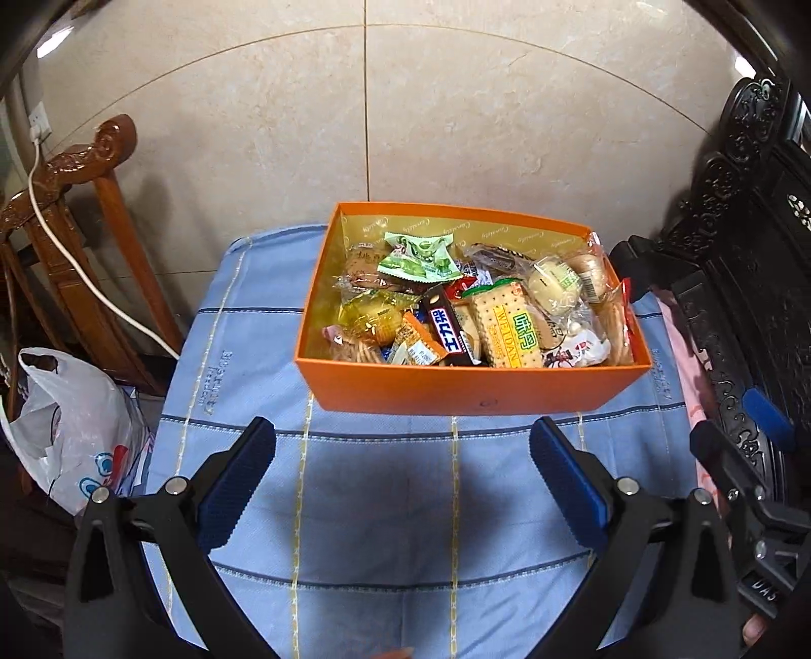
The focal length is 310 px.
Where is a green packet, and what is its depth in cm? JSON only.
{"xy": [417, 256], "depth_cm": 34.0}
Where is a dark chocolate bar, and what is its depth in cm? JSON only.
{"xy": [449, 332], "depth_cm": 27.6}
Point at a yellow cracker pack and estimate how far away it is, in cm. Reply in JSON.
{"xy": [507, 324], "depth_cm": 26.7}
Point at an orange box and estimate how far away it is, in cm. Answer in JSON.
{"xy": [471, 393], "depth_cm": 26.5}
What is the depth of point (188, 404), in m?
0.31
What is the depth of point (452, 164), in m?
0.37
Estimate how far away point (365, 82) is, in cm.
27.7
